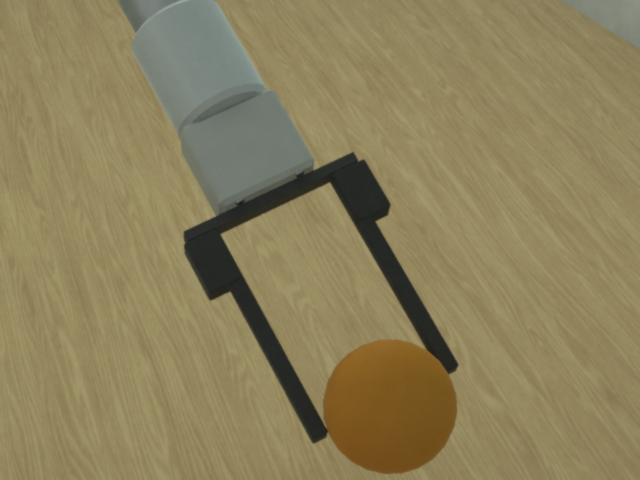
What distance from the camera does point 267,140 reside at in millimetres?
792

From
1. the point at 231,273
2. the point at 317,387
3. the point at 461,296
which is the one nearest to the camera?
the point at 231,273

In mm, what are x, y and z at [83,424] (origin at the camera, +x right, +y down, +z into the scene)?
(-371, 289, 2436)

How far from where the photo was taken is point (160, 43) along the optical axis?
0.802 meters

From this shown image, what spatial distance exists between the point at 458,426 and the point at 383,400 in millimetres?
1772

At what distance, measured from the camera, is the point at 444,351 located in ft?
2.516

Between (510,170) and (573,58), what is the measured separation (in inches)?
24.71

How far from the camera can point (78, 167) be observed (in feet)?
10.376

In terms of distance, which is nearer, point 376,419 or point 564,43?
point 376,419

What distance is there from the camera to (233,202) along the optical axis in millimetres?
782

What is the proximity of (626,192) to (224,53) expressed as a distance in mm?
2467

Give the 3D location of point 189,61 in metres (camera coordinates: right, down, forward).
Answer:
(-0.067, -0.091, 0.795)

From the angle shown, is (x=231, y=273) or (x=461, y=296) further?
(x=461, y=296)

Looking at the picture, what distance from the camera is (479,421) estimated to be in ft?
8.160

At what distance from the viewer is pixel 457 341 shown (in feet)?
8.794

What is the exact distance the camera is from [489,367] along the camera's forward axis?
8.588 feet

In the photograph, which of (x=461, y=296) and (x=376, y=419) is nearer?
(x=376, y=419)

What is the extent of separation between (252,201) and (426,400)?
0.461ft

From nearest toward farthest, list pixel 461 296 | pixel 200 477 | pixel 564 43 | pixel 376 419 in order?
1. pixel 376 419
2. pixel 200 477
3. pixel 461 296
4. pixel 564 43

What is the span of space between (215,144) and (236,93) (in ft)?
0.093

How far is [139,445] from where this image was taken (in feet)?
7.865

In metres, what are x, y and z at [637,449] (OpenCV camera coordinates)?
(0.499, 0.329, 2.442)

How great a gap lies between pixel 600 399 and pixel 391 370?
6.171ft
